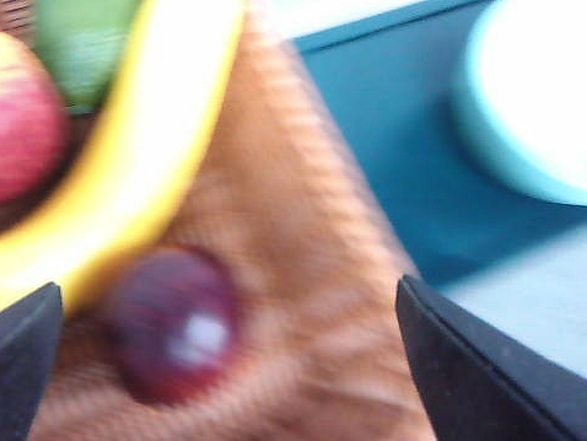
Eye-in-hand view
Input: Relative to the banana, tell me if the basket at [321, 272] is right or left in the image.
Output: Right
Input: Tell me whether the plum is left or right of the basket at [321, 272] in the image.
Output: Left
Input: Spatially speaking, is the green fruit at [85, 23] on the right-hand side of the gripper?
Output: No
Input: The plum doesn't move. Which direction in the frame, up or down, does the banana have to travel to reach it?
Output: Down
